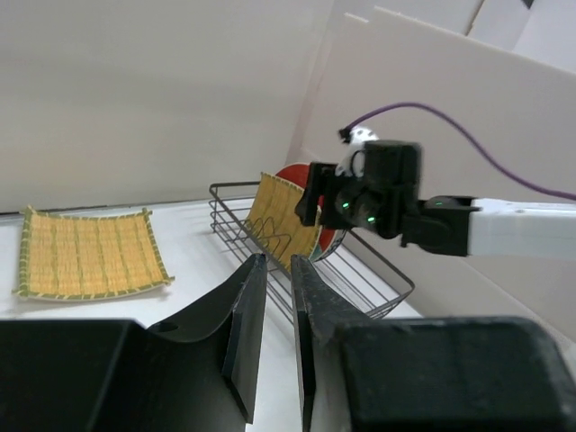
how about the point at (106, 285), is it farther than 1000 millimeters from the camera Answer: No.
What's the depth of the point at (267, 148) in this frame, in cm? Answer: Approximately 99.2 centimeters.
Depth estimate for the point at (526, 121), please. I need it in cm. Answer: Approximately 64.2 centimeters.
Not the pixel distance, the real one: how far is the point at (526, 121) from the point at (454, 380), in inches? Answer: Approximately 30.2 inches.
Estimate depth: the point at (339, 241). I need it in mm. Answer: Approximately 723 millimeters.
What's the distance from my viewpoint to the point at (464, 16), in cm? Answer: Approximately 133.3 centimeters.
